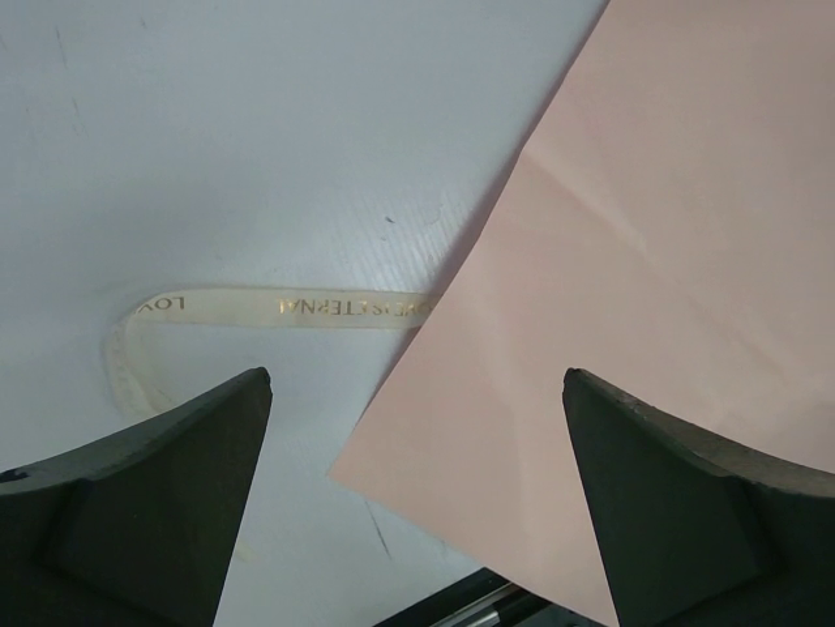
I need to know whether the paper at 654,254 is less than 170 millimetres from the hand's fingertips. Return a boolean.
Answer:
False
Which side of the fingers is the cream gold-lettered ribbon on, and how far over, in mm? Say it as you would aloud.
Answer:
Left by one hundred one millimetres.
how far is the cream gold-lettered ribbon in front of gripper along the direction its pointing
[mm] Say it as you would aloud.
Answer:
One hundred twenty-nine millimetres.
